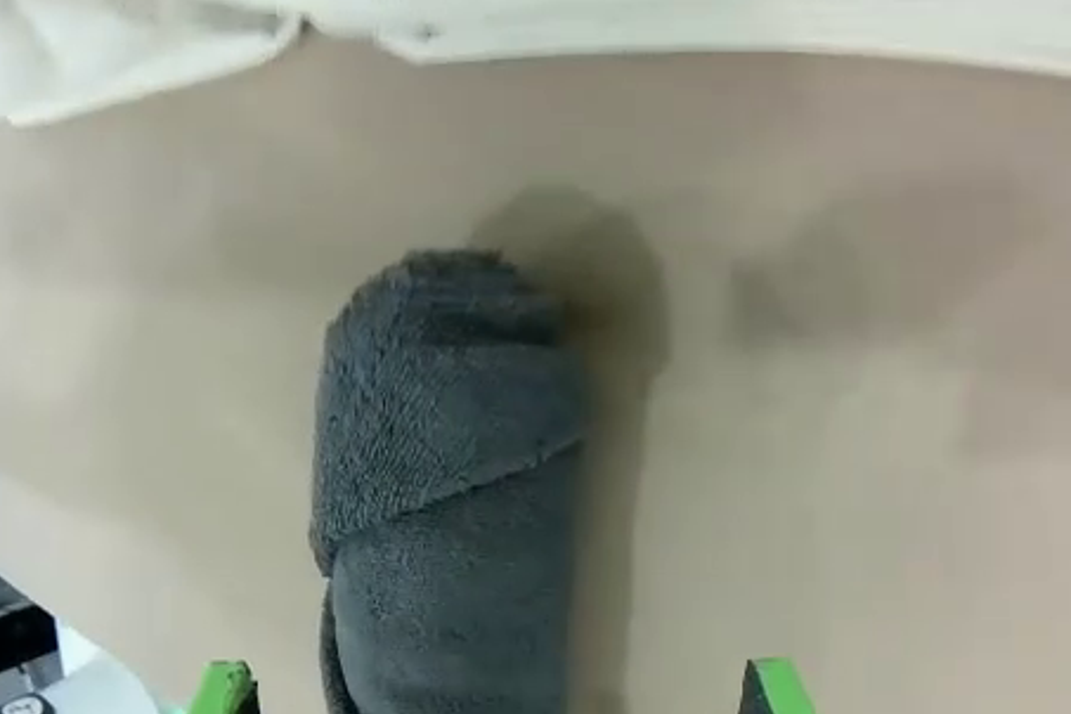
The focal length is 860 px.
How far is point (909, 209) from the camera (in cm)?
19.9
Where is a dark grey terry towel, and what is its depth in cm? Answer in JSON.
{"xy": [452, 388], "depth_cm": 20.8}
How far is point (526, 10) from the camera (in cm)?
21.2
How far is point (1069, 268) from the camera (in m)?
0.18
